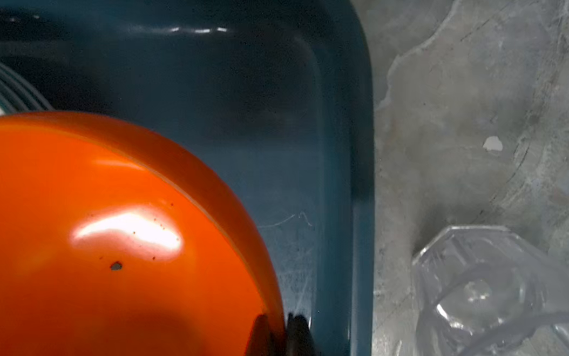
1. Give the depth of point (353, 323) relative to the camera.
about 13.5 cm
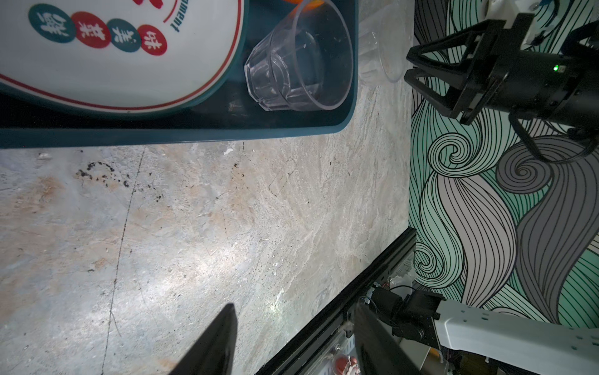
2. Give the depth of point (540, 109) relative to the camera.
about 21.8 cm
